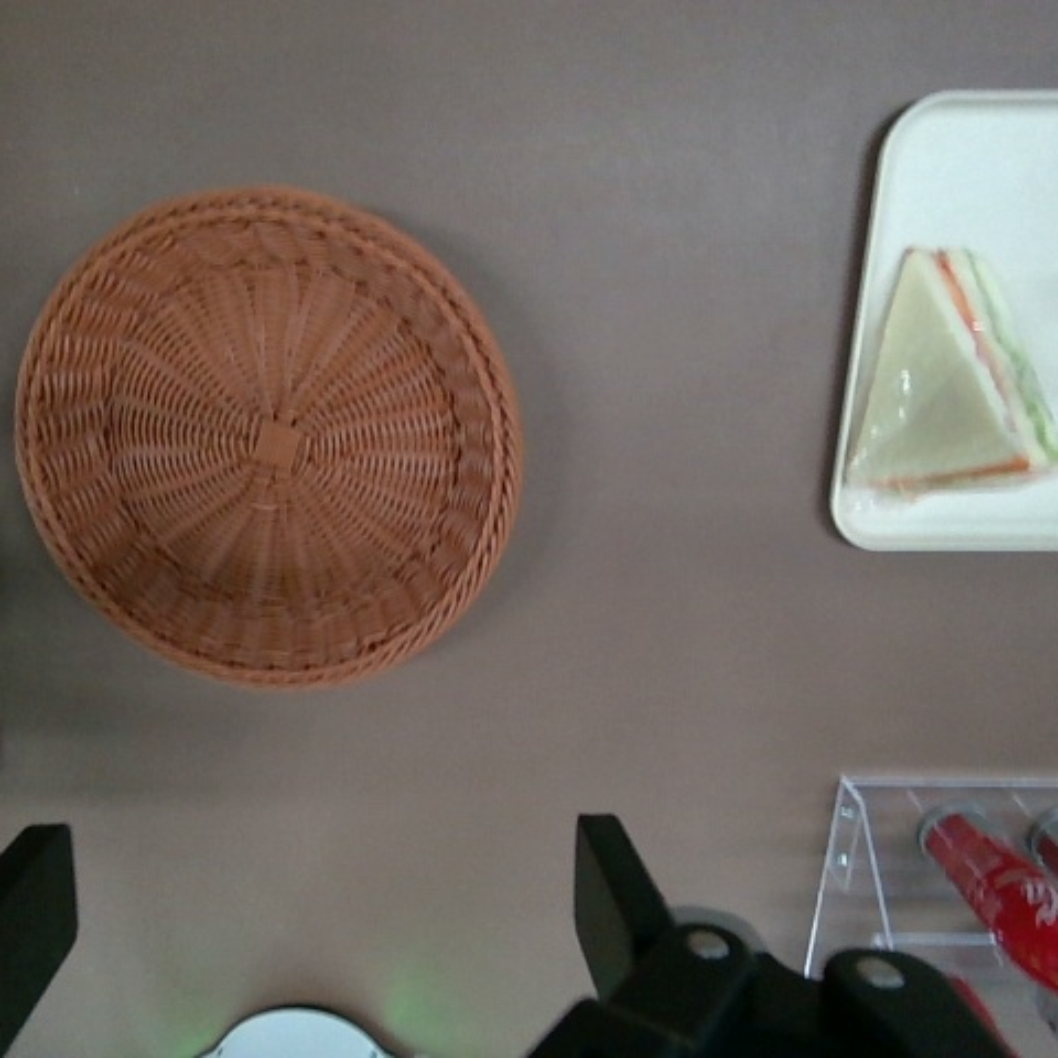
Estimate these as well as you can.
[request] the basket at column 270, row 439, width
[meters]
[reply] 0.289 metres
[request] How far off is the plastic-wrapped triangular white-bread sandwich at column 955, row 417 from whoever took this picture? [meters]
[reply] 0.524 metres
